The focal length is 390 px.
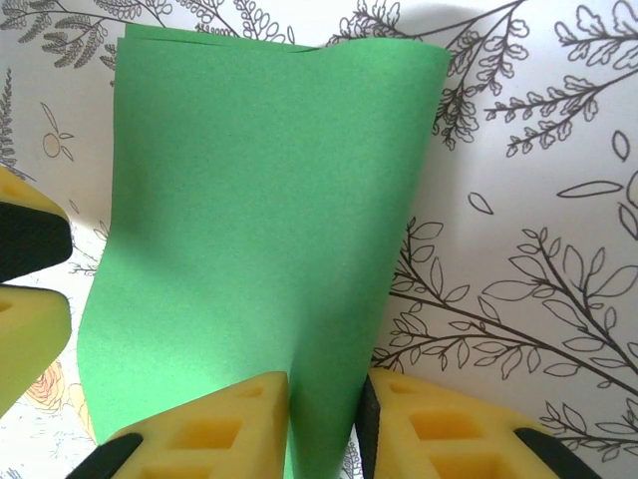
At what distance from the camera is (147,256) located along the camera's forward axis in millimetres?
113

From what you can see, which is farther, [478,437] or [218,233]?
[218,233]

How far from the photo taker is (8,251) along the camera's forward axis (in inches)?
3.89

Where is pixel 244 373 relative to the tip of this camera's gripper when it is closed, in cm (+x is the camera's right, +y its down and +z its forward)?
(-2.2, 0.0, 1.1)

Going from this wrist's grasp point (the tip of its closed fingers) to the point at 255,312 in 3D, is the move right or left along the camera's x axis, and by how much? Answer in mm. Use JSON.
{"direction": "left", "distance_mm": 18}

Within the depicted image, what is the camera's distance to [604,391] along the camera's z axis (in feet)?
0.24

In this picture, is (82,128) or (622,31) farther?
(82,128)

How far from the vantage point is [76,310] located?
0.14m

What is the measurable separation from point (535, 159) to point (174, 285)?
94 mm

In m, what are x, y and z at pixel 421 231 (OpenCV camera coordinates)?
(0.021, -0.002, 0.081)

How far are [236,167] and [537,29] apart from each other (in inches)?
2.64

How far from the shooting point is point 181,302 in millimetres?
110

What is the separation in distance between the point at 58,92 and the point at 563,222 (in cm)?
14.4

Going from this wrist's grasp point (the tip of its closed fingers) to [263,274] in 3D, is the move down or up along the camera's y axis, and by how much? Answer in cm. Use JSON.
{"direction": "up", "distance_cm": 2.7}

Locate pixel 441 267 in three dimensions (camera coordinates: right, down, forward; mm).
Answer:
(25, 6, 81)

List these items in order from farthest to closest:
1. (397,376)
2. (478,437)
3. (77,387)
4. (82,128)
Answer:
(77,387) → (82,128) → (397,376) → (478,437)

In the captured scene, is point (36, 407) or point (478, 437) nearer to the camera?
point (478, 437)

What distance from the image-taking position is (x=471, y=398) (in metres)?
0.07

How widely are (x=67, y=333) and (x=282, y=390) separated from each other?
5.1 centimetres

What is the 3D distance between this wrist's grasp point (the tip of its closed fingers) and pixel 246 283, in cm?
3.2

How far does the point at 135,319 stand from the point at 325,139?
8.4 cm

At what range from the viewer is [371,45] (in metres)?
0.07

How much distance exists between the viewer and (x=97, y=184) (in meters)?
0.12

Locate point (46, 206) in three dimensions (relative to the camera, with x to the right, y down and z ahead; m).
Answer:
(-0.072, -0.009, 0.100)

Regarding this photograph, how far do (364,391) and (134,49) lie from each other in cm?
10.6

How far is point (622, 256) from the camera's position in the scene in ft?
0.22

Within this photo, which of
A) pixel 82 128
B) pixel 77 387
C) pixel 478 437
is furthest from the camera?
pixel 77 387
